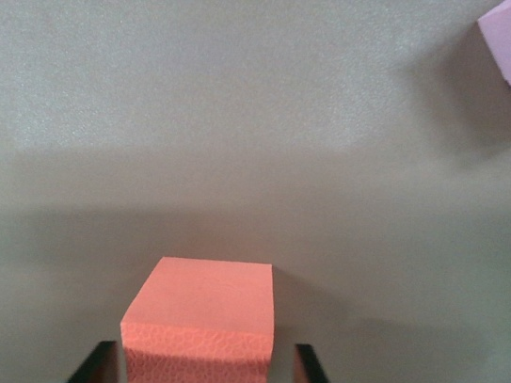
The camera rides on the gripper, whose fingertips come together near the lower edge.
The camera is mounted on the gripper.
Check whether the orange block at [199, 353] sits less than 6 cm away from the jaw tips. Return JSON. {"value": true}
